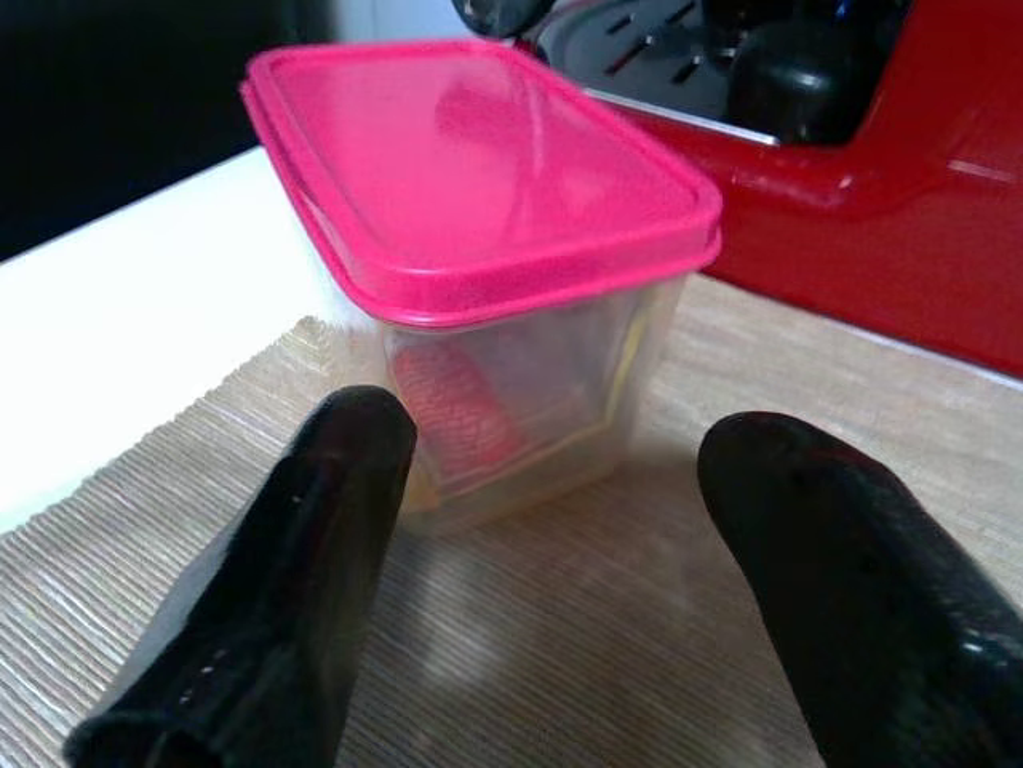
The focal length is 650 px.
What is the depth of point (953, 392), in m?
0.180
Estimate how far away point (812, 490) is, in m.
0.074
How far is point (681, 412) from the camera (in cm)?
16.5
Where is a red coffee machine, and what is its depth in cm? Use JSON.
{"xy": [857, 151], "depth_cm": 16.7}
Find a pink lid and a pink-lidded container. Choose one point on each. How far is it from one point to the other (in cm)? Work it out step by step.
Pink lid: at (464, 188), depth ≈ 10.9 cm
Pink-lidded container: at (566, 272), depth ≈ 9.9 cm
Offset in the image plane ≈ 2.3 cm
Depth offset = 10.9 − 9.9 = 1.0 cm
Distance = √(offset in the image plane² + depth offset²) = √(2.3² + 1.0²) = 2.5 cm
